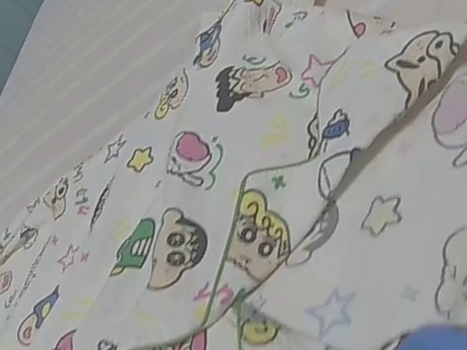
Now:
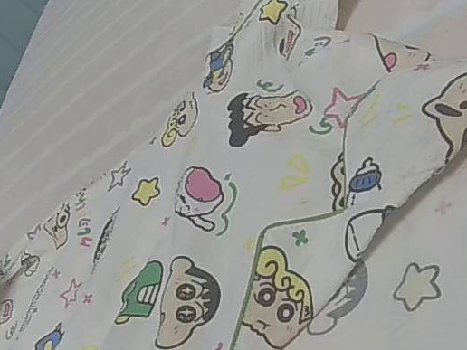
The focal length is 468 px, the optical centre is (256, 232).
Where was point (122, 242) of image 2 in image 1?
[118, 205]
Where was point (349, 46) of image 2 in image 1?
[324, 19]
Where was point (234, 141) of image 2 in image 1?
[221, 107]
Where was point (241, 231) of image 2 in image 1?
[226, 183]
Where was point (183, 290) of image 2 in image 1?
[173, 238]
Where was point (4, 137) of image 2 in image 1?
[2, 128]
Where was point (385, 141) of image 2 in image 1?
[352, 94]
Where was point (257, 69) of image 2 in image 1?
[242, 45]
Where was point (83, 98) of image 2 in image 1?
[80, 85]
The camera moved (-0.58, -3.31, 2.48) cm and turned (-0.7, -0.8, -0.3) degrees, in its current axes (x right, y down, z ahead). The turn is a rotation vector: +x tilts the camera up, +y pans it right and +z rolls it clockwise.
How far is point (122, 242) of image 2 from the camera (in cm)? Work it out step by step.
Match in image 1: (118, 205)
Lens distortion: small
With the camera's turn undone = (118, 205) rotated by (0.7, 0.8, 0.3) degrees = (125, 199)
Parallax in y = 199 - 242 = -43 px
Pixels from centre = 199 - 232 = -33 px
Depth = (focal length * move down - pixels from centre * move ahead) / parallax = (468 * (-3.31) - (-33) * 2.48) / (-43) = (-1549.08 - (-81.84)) / (-43) = -1467.24 / (-43) = 34.1 cm
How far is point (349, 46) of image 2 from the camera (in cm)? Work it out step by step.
Match in image 1: (324, 19)
Lens distortion: too large to triangulate
Depth ≈ 25.9 cm
